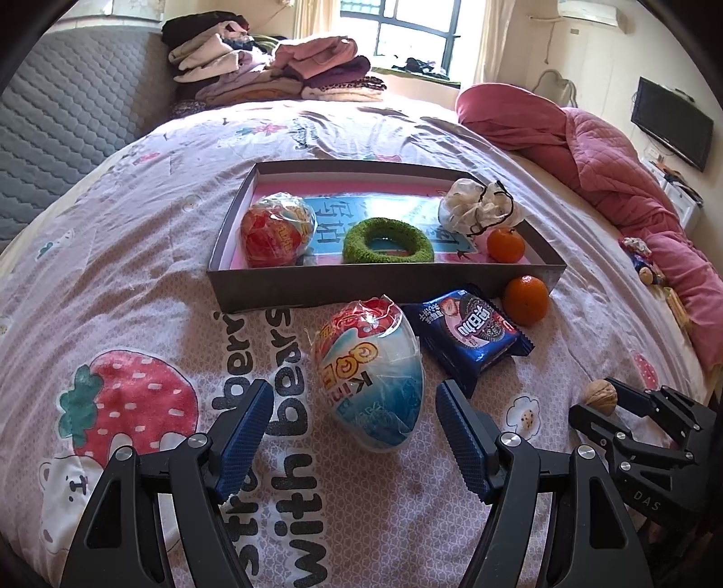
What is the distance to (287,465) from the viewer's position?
11.7 cm

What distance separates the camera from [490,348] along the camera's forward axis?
0.145 metres

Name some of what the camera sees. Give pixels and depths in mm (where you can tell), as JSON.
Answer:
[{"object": "pink quilt", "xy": [588, 149]}, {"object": "green ring", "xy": [387, 241]}, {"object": "shallow grey box", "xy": [353, 283], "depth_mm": 179}, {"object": "small orange", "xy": [506, 244], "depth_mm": 226}, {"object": "blue cookie pack", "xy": [470, 333], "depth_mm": 152}, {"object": "white pouch", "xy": [479, 206], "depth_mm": 224}]

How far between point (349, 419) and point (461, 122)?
39.38 inches

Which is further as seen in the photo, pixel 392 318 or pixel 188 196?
pixel 188 196

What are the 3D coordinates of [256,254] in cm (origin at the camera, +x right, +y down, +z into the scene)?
(-6.7, -3.7, 17.5)

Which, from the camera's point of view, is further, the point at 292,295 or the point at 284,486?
the point at 292,295

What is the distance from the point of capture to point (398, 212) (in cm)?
28.8

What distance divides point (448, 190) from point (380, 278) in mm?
255

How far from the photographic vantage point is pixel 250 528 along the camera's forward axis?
0.094 m

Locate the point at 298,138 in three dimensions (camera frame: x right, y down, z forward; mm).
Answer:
(-114, -331, 456)

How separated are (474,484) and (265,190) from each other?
1.118 feet

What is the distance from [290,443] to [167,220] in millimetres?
267

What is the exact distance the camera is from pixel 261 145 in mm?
420

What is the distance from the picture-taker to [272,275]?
16.4 centimetres

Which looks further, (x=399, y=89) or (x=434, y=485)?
(x=399, y=89)

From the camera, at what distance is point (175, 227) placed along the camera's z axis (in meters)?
0.238

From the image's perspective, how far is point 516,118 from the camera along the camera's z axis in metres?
0.612
